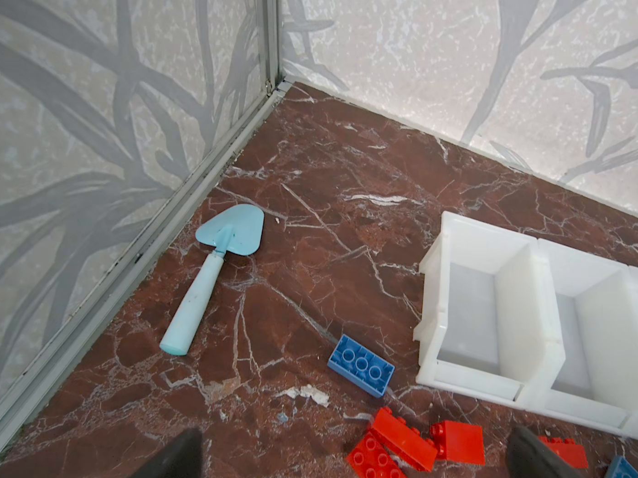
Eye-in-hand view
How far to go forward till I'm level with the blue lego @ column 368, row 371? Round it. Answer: 7 inches
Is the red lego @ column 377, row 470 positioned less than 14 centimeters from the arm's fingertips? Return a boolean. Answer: false
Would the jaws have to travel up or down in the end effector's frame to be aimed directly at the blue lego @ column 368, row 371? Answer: down
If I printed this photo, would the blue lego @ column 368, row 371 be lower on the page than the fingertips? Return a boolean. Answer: false
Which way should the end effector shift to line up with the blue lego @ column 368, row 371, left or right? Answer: right
